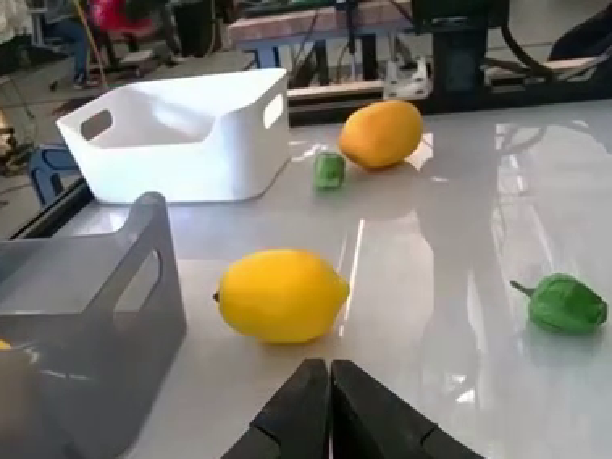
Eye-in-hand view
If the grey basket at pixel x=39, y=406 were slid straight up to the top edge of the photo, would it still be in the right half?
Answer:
No
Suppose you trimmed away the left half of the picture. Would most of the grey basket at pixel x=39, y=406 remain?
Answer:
No
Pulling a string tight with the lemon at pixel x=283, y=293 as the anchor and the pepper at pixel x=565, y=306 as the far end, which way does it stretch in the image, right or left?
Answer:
Right
